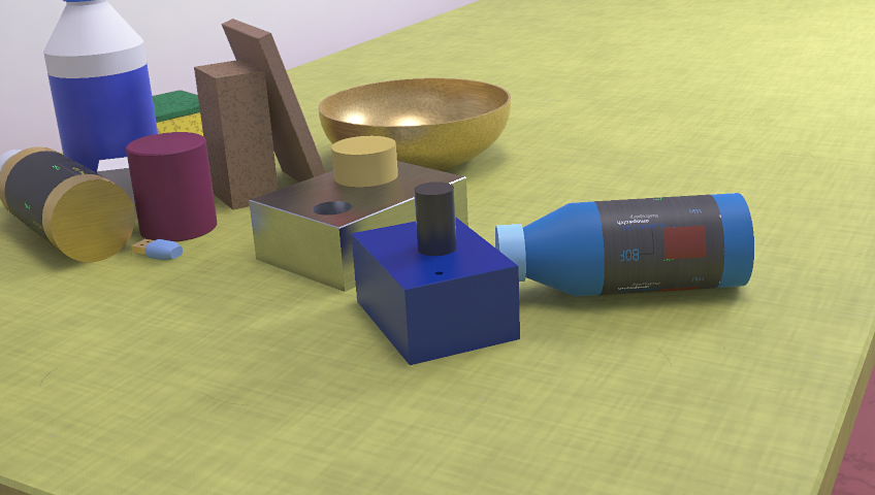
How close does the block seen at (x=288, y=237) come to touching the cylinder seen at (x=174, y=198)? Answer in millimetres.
58 mm
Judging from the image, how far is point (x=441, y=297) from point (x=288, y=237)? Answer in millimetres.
140 mm
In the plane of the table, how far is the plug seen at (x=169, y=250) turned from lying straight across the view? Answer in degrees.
28 deg
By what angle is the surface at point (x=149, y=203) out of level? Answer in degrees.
90 deg
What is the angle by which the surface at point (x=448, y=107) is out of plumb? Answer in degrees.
32 deg
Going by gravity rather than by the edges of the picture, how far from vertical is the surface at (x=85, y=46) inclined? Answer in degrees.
34 deg
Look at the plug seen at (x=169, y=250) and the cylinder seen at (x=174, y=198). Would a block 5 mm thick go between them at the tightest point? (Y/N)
Y
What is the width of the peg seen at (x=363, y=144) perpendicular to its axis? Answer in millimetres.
39 mm
